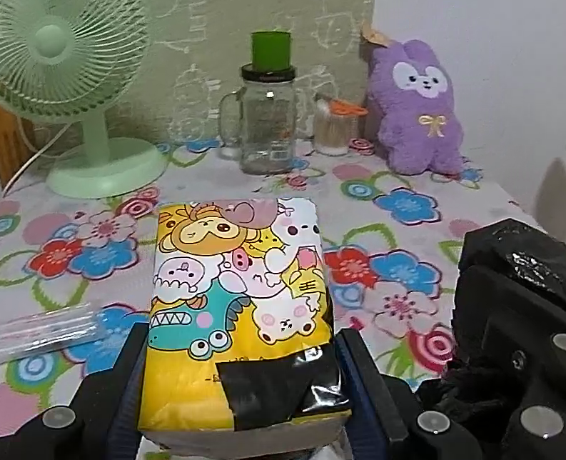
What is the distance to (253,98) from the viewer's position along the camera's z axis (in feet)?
1.778

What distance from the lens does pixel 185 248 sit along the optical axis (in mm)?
124

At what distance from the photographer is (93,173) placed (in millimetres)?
535

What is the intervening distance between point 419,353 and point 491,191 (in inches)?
13.90

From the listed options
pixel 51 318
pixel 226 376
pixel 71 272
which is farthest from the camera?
pixel 71 272

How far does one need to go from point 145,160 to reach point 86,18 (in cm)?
22.9

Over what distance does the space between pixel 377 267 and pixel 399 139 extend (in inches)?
10.09

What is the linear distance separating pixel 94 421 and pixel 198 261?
0.057m

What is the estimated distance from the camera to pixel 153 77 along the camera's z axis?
635 mm

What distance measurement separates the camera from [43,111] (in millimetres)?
434

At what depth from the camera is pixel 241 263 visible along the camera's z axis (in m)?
0.123

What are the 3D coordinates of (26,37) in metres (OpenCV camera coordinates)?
(-0.258, -0.198, 0.362)

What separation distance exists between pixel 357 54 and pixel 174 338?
657 millimetres

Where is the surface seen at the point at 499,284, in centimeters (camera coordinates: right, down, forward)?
(5.6, 1.4, 10.3)

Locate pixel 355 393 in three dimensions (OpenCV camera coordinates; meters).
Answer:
(0.017, 0.037, 0.095)

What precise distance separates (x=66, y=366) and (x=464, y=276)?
0.969ft

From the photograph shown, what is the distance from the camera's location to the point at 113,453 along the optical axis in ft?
0.238

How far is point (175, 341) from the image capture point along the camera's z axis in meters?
0.104

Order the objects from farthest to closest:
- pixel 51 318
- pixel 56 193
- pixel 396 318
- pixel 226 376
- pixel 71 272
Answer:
pixel 56 193
pixel 71 272
pixel 396 318
pixel 51 318
pixel 226 376

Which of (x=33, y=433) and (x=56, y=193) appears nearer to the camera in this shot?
(x=33, y=433)

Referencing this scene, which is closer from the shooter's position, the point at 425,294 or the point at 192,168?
the point at 425,294

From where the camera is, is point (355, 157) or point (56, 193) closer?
point (56, 193)

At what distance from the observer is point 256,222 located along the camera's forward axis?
13.4cm
